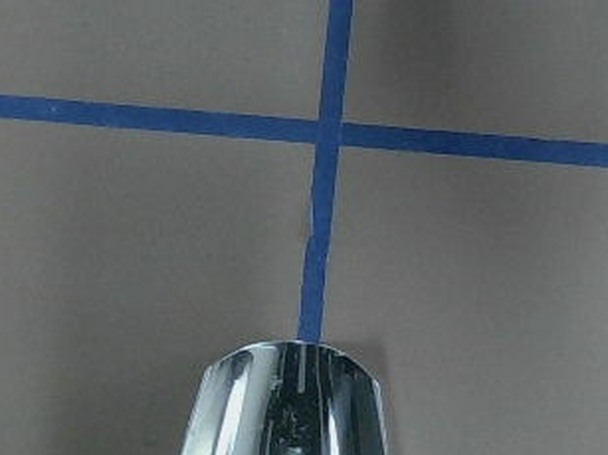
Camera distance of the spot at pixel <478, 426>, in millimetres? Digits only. 373
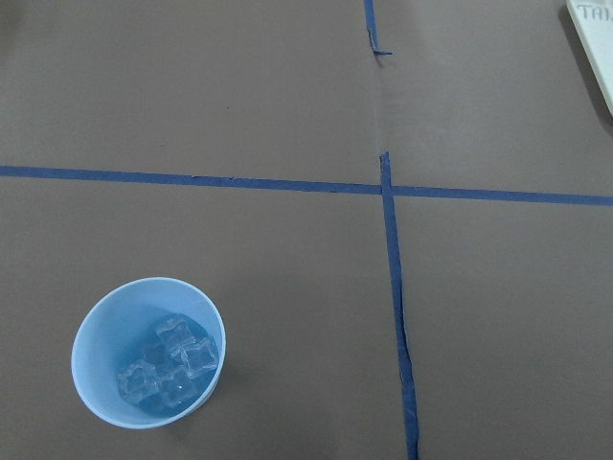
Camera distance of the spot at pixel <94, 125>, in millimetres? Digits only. 387
